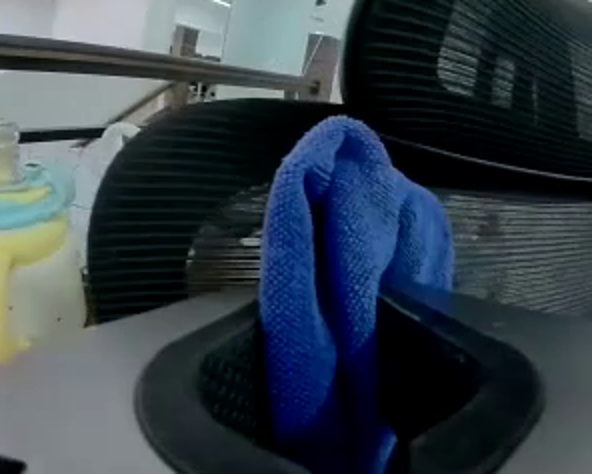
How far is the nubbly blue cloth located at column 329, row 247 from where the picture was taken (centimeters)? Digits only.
9.1
